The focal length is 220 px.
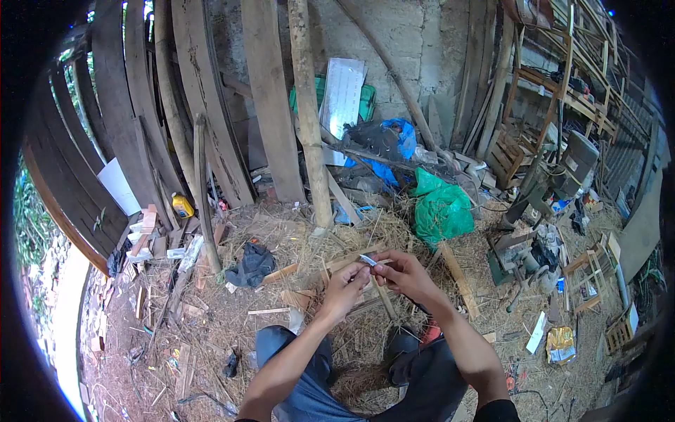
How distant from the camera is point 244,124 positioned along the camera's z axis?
1.217 metres

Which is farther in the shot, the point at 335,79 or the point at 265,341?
the point at 335,79

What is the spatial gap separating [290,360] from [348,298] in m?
0.155

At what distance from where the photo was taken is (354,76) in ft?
3.611

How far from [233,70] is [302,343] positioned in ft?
4.613

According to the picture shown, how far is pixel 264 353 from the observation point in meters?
0.347

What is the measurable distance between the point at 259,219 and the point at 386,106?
3.694ft

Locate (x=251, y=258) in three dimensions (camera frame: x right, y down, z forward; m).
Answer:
(-0.447, 0.195, 0.944)

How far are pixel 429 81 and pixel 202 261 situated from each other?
1.805 meters

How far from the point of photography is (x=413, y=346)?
67.0 cm

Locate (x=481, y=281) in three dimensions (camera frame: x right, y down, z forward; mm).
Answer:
(632, 301, 838)

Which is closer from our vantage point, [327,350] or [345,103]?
[327,350]

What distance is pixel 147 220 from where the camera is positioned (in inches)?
38.30

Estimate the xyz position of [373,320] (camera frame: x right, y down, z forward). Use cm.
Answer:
(11.2, 41.5, 79.5)

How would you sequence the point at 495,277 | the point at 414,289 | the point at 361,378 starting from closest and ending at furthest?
1. the point at 414,289
2. the point at 361,378
3. the point at 495,277

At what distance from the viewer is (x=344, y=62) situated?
1.053 m

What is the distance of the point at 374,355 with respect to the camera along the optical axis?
70.5 centimetres

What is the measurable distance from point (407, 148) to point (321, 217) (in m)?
0.655

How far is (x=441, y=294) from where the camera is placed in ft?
1.043

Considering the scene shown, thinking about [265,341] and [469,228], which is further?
[469,228]

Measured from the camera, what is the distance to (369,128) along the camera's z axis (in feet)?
3.568

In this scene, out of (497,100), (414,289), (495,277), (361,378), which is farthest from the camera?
(497,100)

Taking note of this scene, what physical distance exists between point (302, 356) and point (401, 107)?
5.074 ft
